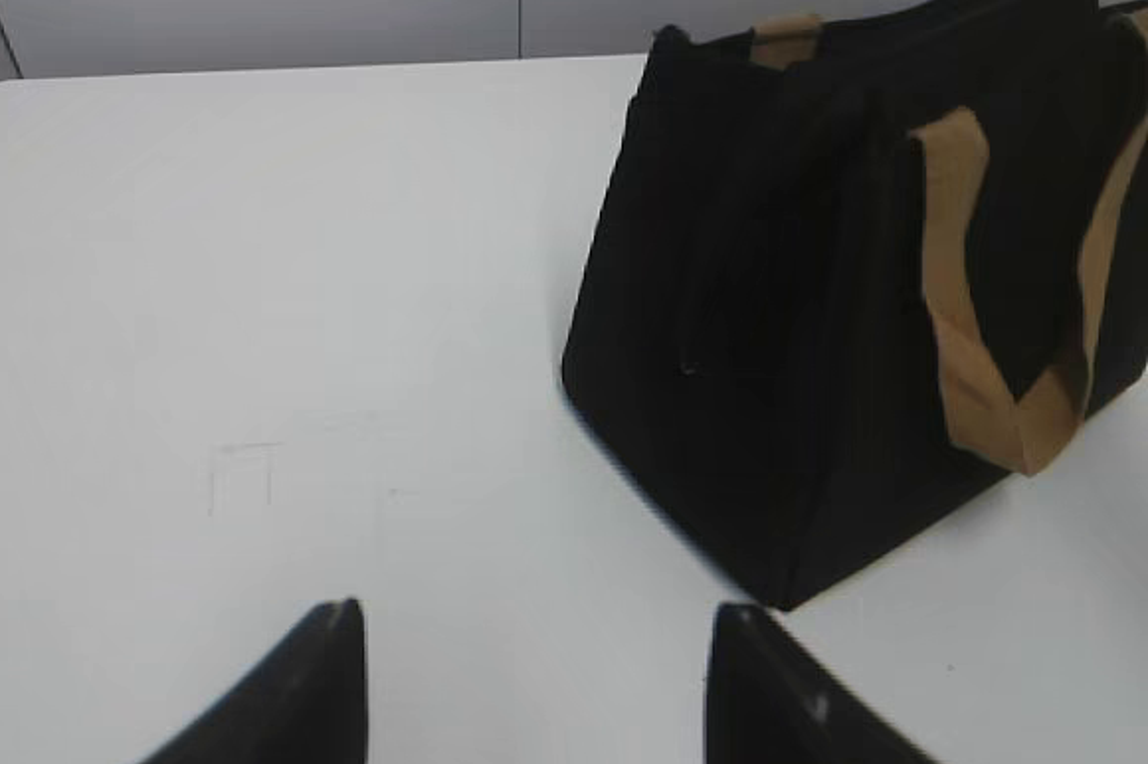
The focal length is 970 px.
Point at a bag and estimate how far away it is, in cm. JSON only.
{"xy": [860, 303], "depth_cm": 30.5}
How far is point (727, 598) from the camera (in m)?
0.406
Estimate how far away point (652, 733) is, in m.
0.368
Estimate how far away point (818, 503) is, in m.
0.351
